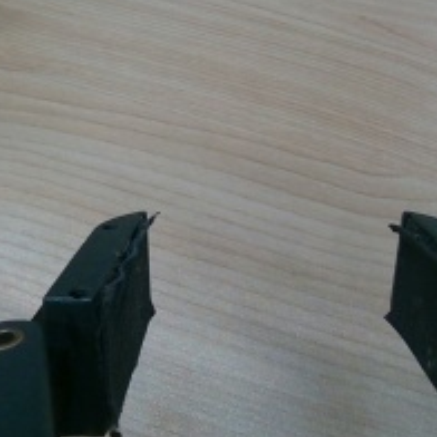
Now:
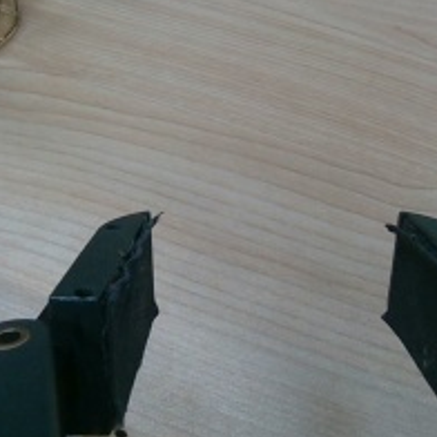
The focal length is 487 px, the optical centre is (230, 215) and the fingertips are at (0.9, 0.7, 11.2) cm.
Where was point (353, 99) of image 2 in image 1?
[317, 88]
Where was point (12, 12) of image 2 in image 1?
out of view
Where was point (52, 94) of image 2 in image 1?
[6, 90]
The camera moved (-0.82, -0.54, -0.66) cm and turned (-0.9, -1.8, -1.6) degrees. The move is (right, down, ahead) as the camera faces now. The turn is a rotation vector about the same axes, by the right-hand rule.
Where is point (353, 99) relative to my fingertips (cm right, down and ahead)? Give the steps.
In image 1: (317, 88)
Lens distortion: small
Corrected for the turn = (317, 88) rotated by (0.9, 1.8, 1.6) degrees = (337, 82)
Parallax in y = 82 - 99 = -17 px
Pixels from centre = 82 - 215 = -133 px
Depth = (focal length * move down - pixels from centre * move ahead) / parallax = (487 * (-0.54) - (-133) * (-0.66)) / (-17) = (-262.98 - 87.78) / (-17) = -350.76 / (-17) = 20.6 cm
Right of the camera = (x - centre x) * depth / focal length = (353 - 230) * 20.6 / 487 = 5.2 cm
Down from the camera = (y - centre y) * depth / focal length = (99 - 215) * 20.6 / 487 = -4.9 cm
Offset = (right, down, depth) - fingertips = (5.2, -4.9, 20.6) - (0.9, 0.7, 11.2) = (4.3, -5.6, 9.4) cm
Between the fingers? no
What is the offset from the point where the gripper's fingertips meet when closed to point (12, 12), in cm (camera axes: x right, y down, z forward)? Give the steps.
In image 1: out of view, so can't triangulate
Estimated depth: about 22.7 cm
Right of the camera: about -10.3 cm
Down from the camera: about -9.6 cm
Offset = (right, down, depth) - fingertips = (-10.3, -9.6, 22.7) - (0.9, 0.7, 11.2) = (-11.2, -10.3, 11.5) cm
Between the fingers? no
